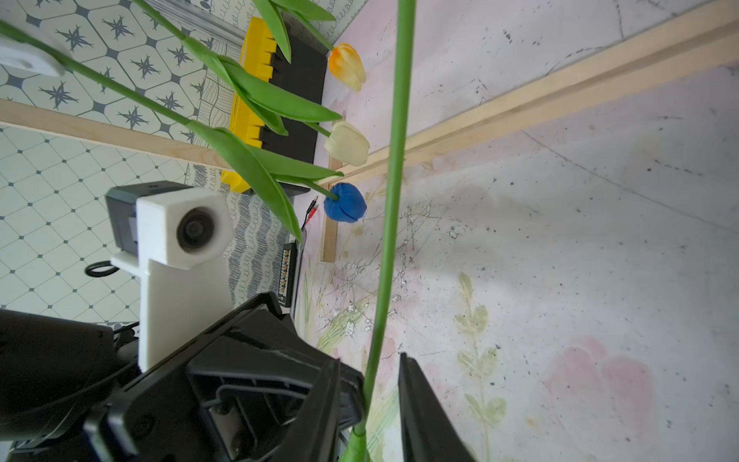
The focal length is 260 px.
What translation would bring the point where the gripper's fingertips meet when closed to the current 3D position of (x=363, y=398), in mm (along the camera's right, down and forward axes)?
(-2, 17, 14)

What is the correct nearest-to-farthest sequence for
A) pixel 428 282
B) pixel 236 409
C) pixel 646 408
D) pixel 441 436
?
pixel 441 436
pixel 236 409
pixel 646 408
pixel 428 282

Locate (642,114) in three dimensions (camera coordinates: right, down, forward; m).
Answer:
(0.177, -0.067, 0.165)

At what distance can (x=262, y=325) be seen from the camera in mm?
143

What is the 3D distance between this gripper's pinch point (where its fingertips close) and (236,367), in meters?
0.06

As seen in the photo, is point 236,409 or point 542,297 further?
point 542,297

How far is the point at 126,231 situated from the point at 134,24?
0.75 m

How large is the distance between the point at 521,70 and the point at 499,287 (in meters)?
0.18

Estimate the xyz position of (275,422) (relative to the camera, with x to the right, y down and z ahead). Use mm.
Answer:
(-48, 96, 135)

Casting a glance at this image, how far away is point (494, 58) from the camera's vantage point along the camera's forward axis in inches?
10.27

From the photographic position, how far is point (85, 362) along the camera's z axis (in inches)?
5.73

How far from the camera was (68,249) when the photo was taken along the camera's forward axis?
511 mm

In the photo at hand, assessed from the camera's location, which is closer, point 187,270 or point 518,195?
point 187,270

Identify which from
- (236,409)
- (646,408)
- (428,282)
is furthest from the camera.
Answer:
(428,282)

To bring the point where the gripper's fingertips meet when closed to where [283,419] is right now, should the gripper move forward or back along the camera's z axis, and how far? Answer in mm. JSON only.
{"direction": "forward", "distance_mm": 41}

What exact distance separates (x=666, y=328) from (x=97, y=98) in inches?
34.85

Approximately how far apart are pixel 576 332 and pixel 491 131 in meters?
0.16

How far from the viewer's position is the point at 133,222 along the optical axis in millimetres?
114

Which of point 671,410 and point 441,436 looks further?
point 671,410

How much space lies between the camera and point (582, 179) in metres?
0.19

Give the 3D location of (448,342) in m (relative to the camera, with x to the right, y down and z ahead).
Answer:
(0.082, 0.108, 0.257)

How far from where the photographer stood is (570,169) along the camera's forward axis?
0.19 metres

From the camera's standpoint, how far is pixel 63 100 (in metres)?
0.51

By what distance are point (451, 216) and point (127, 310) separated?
2.271 ft

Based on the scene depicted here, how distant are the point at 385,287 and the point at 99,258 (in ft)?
2.33

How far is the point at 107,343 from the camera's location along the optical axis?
15.8 cm

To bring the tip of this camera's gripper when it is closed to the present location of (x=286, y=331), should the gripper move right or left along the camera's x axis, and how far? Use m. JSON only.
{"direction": "left", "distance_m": 0.044}
